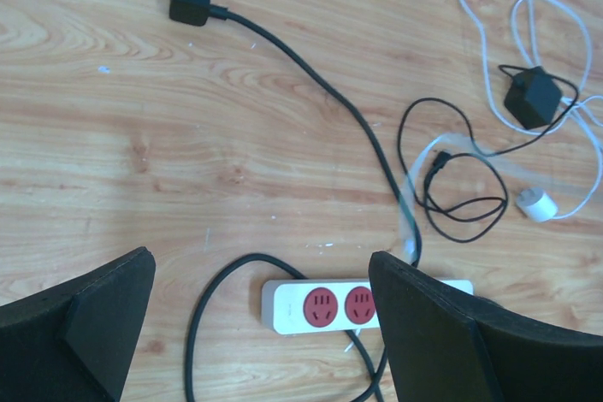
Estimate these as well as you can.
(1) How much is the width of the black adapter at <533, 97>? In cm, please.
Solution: roughly 7.1 cm
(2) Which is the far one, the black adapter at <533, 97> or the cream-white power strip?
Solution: the black adapter
